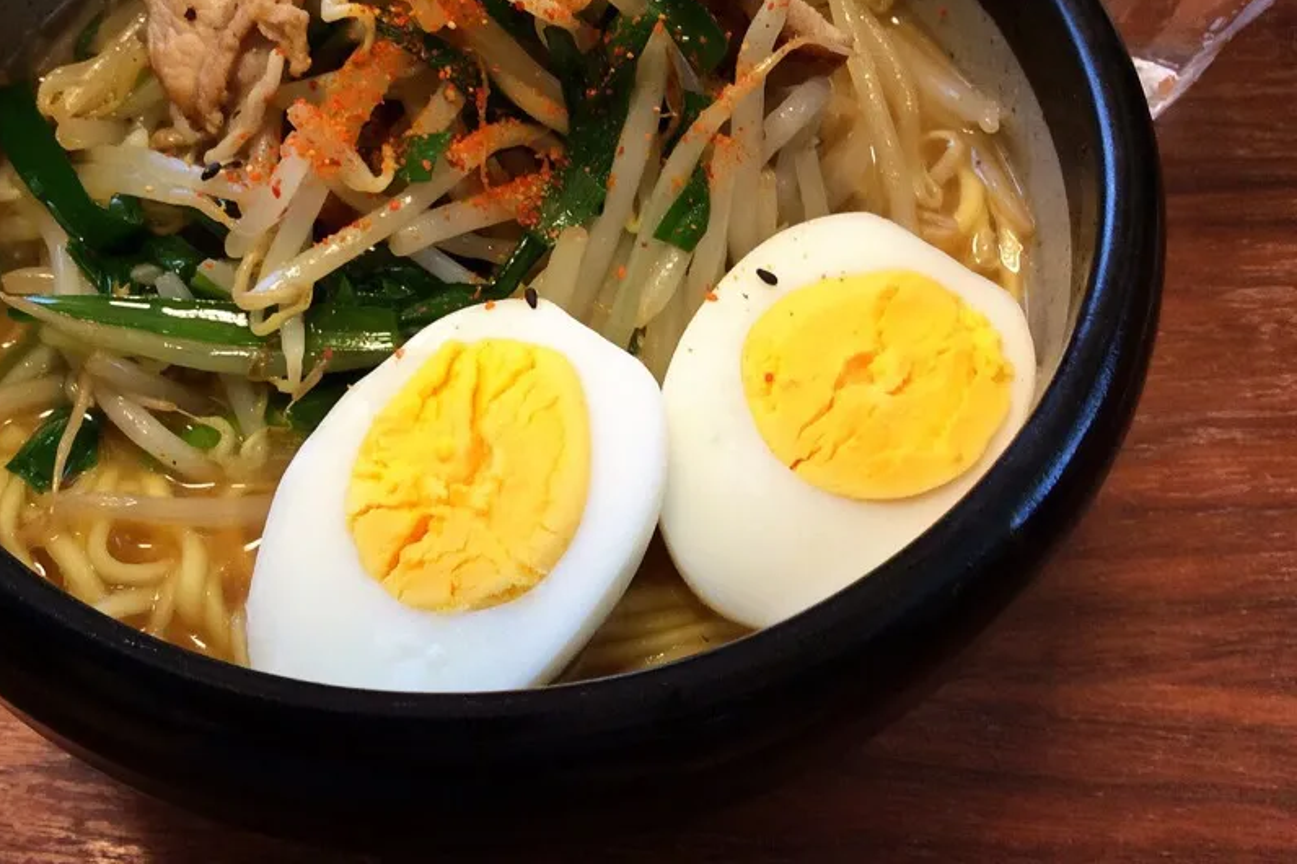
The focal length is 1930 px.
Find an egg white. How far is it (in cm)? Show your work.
Position in the image: (747, 483)
Edges: (714, 607), (900, 229)
Size in pixels = √((900 − 714)² + (607 − 229)²) = 421 px
Actual size ≈ 5.0 cm
Depth = focal length × actual size ÷ size in pixels = 1930 × 5.0 ÷ 421 = 22.9 cm
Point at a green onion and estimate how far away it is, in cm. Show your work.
Position in the image: (215, 333)
Edges: (7, 304), (398, 346)
Size in pixels = √((398 − 7)² + (346 − 304)²) = 393 px
Actual size ≈ 5.1 cm
Depth = focal length × actual size ÷ size in pixels = 1930 × 5.1 ÷ 393 = 25.0 cm
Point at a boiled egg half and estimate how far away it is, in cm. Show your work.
Position in the image: (461, 511)
Edges: (266, 670), (637, 361)
Size in pixels = √((637 − 266)² + (670 − 361)²) = 483 px
Actual size ≈ 5.7 cm
Depth = focal length × actual size ÷ size in pixels = 1930 × 5.7 ÷ 483 = 22.8 cm
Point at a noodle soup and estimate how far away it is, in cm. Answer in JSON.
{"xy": [427, 180], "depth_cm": 25.1}
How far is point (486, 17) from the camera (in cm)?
25.1
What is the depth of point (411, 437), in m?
0.230
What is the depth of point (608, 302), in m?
0.252
